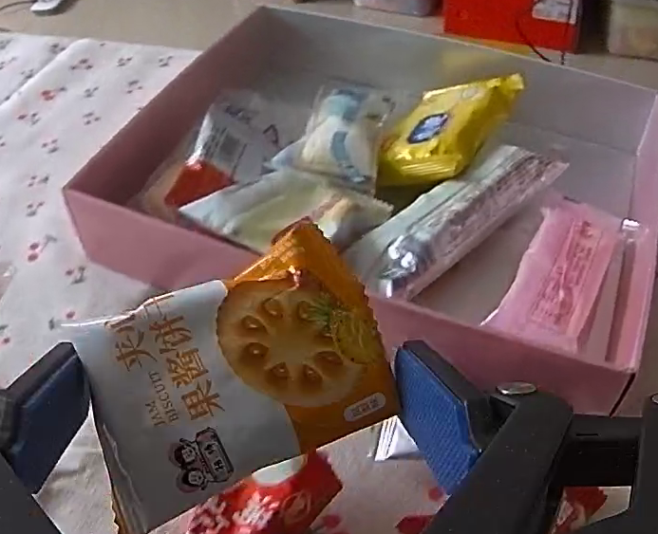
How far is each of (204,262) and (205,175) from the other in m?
0.05

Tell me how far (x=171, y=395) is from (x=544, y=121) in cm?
32.3

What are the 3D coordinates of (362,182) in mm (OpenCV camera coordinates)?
(15, -38, 321)

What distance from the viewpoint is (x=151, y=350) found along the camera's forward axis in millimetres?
125

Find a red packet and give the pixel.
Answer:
(270, 513)

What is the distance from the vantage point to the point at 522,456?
3.17 inches

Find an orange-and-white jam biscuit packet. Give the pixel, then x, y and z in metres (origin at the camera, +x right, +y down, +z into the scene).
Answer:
[241,395], at (-0.015, 0.023, 0.127)

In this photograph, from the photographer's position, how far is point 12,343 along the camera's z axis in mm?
292

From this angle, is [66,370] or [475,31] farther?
[475,31]

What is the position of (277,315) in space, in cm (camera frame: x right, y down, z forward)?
(-0.9, 0.9, 13.2)

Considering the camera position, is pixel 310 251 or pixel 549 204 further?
pixel 549 204

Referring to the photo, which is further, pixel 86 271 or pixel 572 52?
pixel 572 52

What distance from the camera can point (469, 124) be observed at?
33.7 cm

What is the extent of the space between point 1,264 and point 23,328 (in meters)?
0.05

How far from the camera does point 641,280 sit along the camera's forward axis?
27.2cm

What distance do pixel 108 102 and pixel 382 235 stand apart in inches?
8.74

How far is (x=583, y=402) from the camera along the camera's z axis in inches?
9.76

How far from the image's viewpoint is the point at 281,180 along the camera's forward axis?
1.040ft

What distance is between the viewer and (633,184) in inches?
14.24
